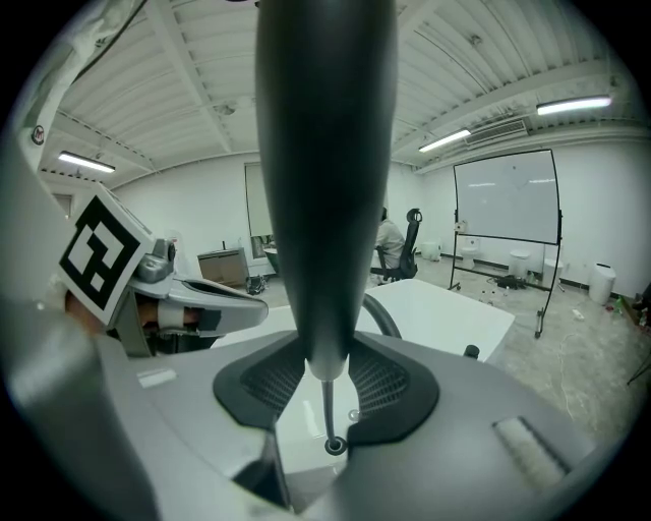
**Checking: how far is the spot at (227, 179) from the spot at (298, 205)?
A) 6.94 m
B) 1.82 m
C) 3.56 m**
C) 3.56 m

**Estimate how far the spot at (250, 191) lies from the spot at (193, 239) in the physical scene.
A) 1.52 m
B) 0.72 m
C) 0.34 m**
A) 1.52 m

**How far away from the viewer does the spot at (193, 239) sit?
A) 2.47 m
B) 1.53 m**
A) 2.47 m

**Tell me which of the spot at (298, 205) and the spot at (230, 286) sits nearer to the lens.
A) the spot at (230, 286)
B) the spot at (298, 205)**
B) the spot at (298, 205)

